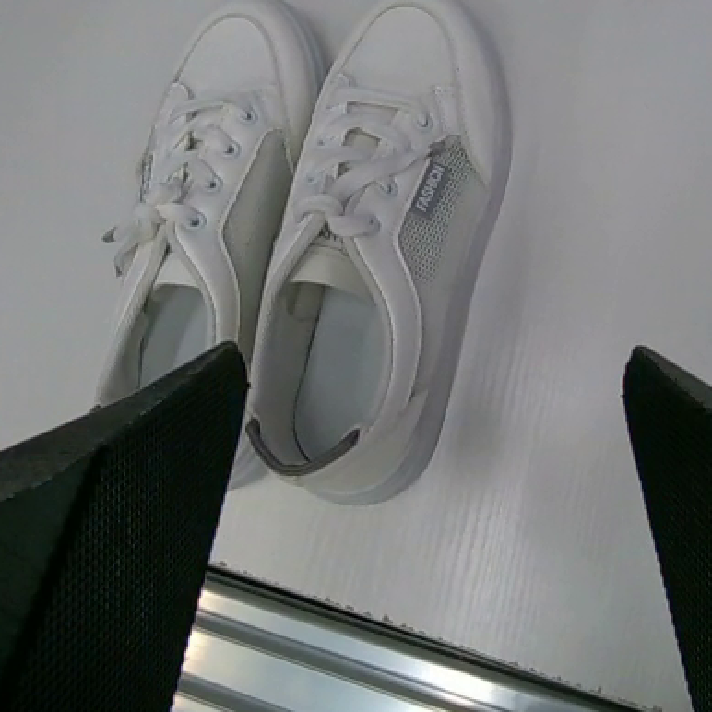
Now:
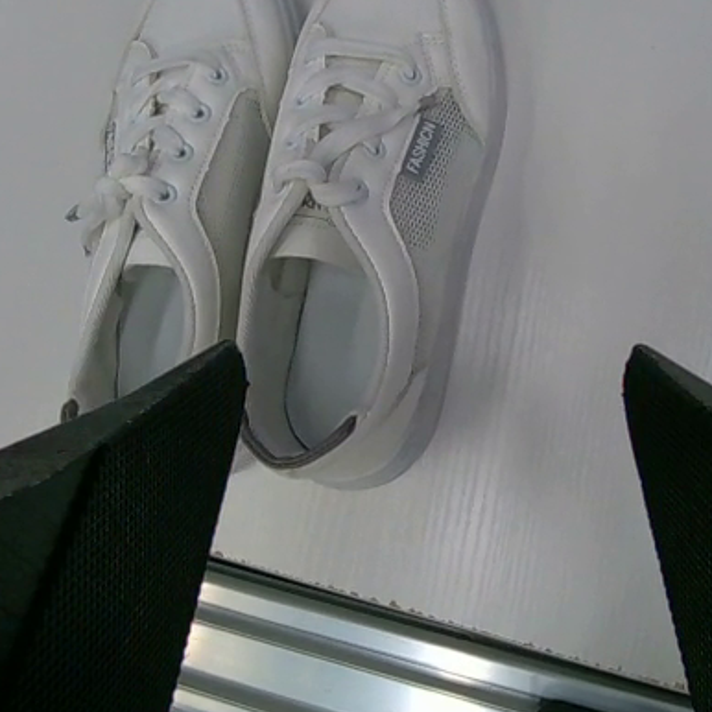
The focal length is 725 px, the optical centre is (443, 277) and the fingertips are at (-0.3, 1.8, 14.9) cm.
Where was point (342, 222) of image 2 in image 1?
[354, 252]
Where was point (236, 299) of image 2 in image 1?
[254, 319]
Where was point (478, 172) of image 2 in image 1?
[482, 213]
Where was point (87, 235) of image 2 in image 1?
[121, 256]
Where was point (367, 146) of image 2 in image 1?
[381, 185]
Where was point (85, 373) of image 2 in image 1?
[110, 383]
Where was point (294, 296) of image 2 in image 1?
[307, 320]
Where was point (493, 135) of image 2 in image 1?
[497, 180]
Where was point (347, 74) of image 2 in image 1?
[366, 120]
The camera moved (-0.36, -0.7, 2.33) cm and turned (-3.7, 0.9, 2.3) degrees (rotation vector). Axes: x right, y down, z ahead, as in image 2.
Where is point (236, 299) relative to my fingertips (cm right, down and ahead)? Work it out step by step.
Match in image 1: (254, 319)
Lens distortion: small
Corrected for the turn = (254, 319) rotated by (3.7, -0.9, -2.3) degrees = (243, 280)
Parallax in y = 280 − 299 = -19 px
Pixels from centre = 280 − 277 = 3 px
Depth = (focal length × move down − pixels from centre × move ahead) / parallax = (725 × (-0.7) − 3 × 2.33) / (-19) = (-507.5 − 6.99) / (-19) = -514.49 / (-19) = 27.1 cm
Right of the camera = (x − centre x) × depth / focal length = (236 − 443) × 27.1 / 725 = -7.7 cm
Down from the camera = (y − centre y) × depth / focal length = (299 − 277) × 27.1 / 725 = 0.8 cm
Offset = (right, down, depth) − fingertips = (-7.7, 0.8, 27.1) − (-0.3, 1.8, 14.9) = (-7.4, -1.0, 12.2) cm
If I closed now, would that point be between the fingertips? no
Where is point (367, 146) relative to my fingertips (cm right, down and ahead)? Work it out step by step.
Match in image 1: (381, 185)
Lens distortion: small
Corrected for the turn = (381, 185) rotated by (3.7, -0.9, -2.3) degrees = (364, 140)
Parallax in y = 140 − 146 = -6 px, too small to triangulate
Depth by eye ≈ 26.1 cm
Right of the camera = (x − centre x) × depth / focal length = (367 − 443) × 26.1 / 725 = -2.7 cm
Down from the camera = (y − centre y) × depth / focal length = (146 − 277) × 26.1 / 725 = -4.7 cm
Offset = (right, down, depth) − fingertips = (-2.7, -4.7, 26.1) − (-0.3, 1.8, 14.9) = (-2.4, -6.5, 11.2) cm
If I closed now, would that point be between the fingertips? no
